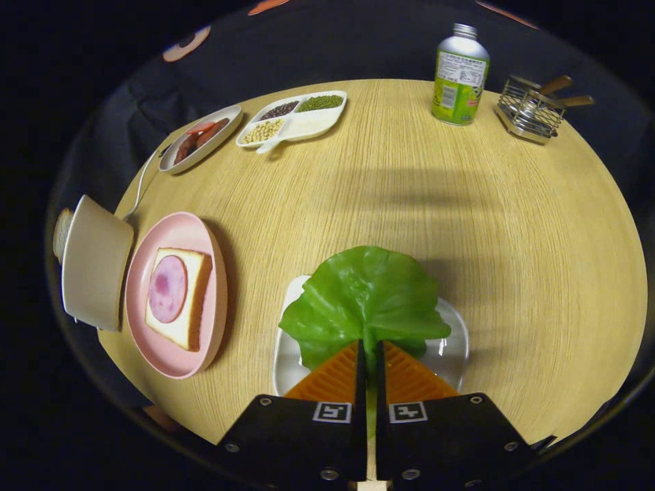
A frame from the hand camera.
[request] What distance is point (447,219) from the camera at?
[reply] 0.176 metres
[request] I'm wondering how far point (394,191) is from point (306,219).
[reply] 0.089 metres
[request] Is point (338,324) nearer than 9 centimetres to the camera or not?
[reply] no
